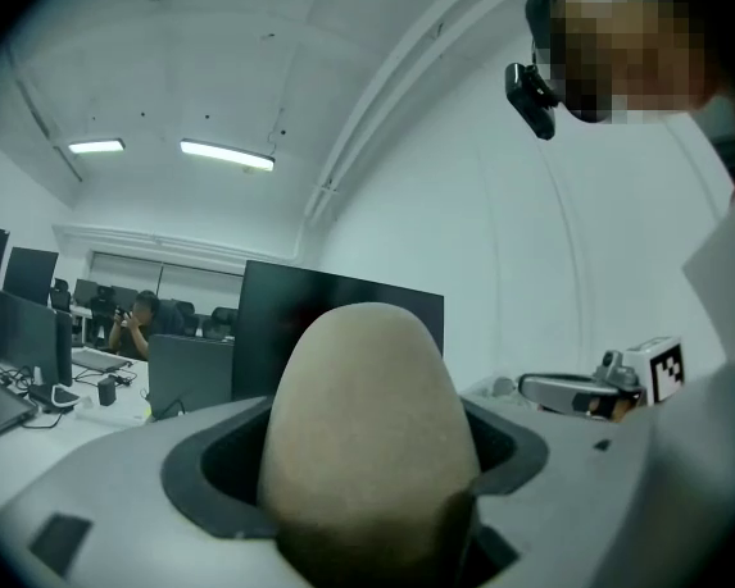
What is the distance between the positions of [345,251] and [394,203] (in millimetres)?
919

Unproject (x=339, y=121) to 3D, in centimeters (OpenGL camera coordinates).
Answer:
(-30.3, 197.9, -177.0)

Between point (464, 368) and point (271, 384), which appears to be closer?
point (271, 384)

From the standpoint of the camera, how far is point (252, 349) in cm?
38.6

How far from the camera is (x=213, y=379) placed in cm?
41.1

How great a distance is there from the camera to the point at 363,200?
78.37 inches

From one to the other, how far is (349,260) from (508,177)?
63.21 inches

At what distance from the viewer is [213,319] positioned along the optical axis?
174.7 cm

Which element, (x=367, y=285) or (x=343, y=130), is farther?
(x=343, y=130)

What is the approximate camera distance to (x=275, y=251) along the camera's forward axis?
288.6 cm

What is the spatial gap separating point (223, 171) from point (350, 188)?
204.9 cm

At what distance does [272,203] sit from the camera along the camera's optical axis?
2.818 metres

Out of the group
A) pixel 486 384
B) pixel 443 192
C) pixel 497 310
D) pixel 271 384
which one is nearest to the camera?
pixel 271 384

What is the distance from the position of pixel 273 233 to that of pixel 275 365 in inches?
118.35

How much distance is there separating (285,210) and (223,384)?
10.334ft

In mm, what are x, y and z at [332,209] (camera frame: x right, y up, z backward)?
(-531, 1321, -2846)

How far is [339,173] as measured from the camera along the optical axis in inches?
77.74

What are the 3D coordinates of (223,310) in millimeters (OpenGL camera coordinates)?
(-1537, -173, -1775)

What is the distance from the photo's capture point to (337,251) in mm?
2428

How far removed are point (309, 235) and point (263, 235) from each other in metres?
0.750

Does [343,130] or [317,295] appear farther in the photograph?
[343,130]

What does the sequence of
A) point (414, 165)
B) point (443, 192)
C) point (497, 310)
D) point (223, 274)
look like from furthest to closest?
point (223, 274)
point (414, 165)
point (443, 192)
point (497, 310)

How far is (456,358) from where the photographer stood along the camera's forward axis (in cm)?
78.3
